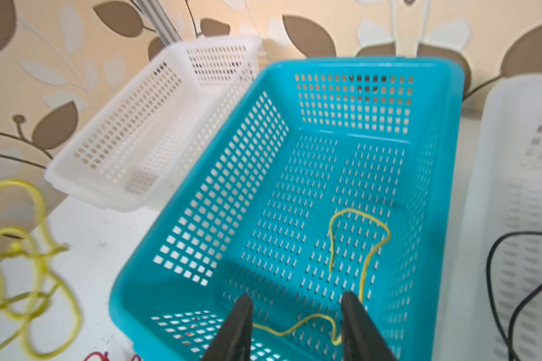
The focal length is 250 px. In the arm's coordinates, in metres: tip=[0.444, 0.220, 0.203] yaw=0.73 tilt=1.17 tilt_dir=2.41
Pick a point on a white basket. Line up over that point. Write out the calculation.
White basket: at (479, 181)
Spot straight below the gripper: (343, 351)
Offset right in the image ≈ 0.125 m
Offset up in the image ≈ 0.089 m
Image right, in the arm's axes = (cos(yaw), sin(yaw)) = (cos(0.73), sin(0.73)) = (0.745, 0.667)
Image up, in the arm's axes = (-sin(yaw), cos(yaw)) = (-0.667, 0.745)
Move = offset right · image right + offset up · image up = 0.125 · (0.745, 0.667) + 0.089 · (-0.667, 0.745) = (0.034, 0.150) m
New position = tip + move = (0.444, 0.220) + (0.034, 0.150) = (0.478, 0.370) m
Length of the move = √(0.034² + 0.150²) = 0.154 m
Lined up before the move (within 0.02 m)? 0.154 ≥ 0.02, so no
